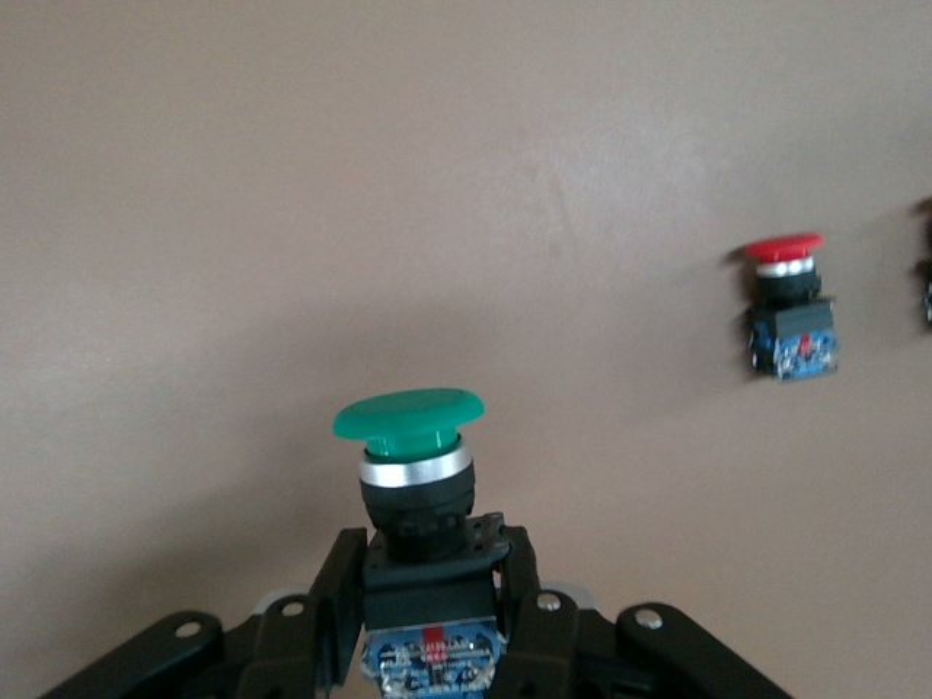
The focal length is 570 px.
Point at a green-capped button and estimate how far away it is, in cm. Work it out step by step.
Position in the image: (409, 425)
Edges: (334, 425), (457, 425)
Span in the image = 457 - 334 = 123 px
True span ≈ 3.1 cm
Depth = focal length · true span / span in the image = 570 · 3.1 / 123 = 14.4 cm
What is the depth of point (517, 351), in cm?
33.0
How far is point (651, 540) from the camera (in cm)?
34.9
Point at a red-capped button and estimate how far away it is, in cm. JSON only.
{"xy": [784, 248], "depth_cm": 29.8}
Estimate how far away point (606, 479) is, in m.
0.34
